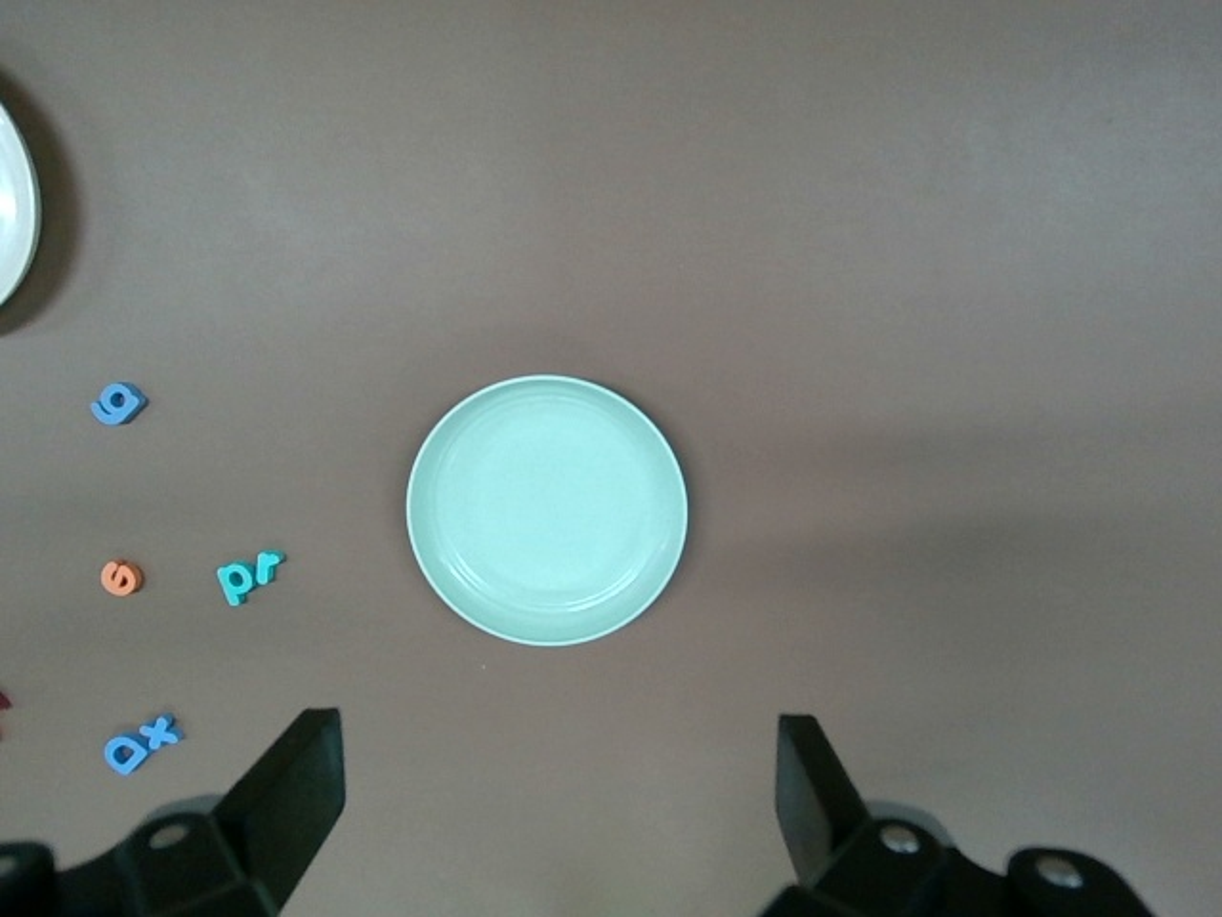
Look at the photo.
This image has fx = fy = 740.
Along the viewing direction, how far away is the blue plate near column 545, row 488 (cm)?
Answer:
53.9 centimeters
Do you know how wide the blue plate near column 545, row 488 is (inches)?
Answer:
7.8 inches
